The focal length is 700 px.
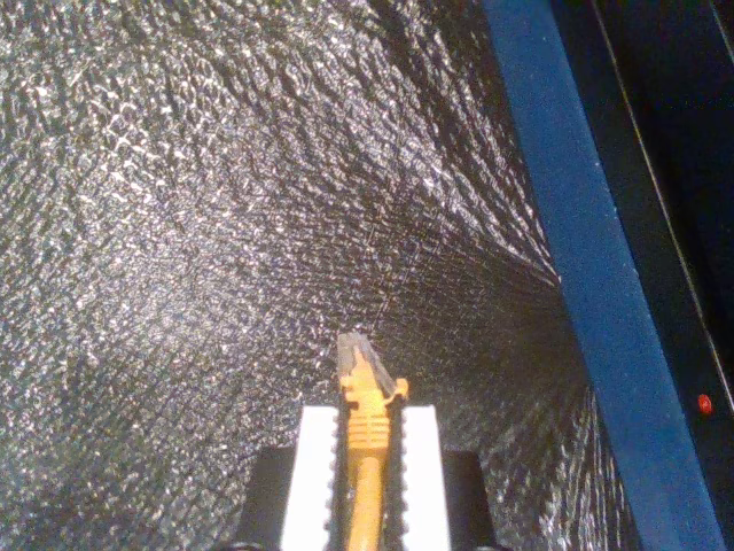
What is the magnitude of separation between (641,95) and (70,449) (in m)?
0.380

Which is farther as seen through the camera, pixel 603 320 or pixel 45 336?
pixel 603 320

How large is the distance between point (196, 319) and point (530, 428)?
184mm

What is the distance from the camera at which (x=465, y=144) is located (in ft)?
1.340

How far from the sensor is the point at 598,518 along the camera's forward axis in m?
0.365

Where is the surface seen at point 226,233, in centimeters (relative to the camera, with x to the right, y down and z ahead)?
(-7.7, -2.0, 36.3)

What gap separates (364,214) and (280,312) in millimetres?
72

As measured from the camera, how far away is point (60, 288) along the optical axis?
33.7 cm

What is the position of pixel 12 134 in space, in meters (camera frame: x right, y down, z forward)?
(-0.180, -0.068, 0.348)

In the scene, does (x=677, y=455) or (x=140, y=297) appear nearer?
(x=140, y=297)

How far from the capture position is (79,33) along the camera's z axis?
1.203 feet

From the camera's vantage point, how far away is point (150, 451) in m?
0.329

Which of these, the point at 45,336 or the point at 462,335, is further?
the point at 462,335

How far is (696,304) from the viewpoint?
0.422 meters

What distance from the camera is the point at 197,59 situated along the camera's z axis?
38.0cm

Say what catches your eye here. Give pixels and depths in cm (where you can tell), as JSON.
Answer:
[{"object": "black bubble wrap", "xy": [172, 229], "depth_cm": 35.7}, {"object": "cable", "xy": [367, 414]}]

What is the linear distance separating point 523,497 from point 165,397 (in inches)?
7.38

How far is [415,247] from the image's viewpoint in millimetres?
387
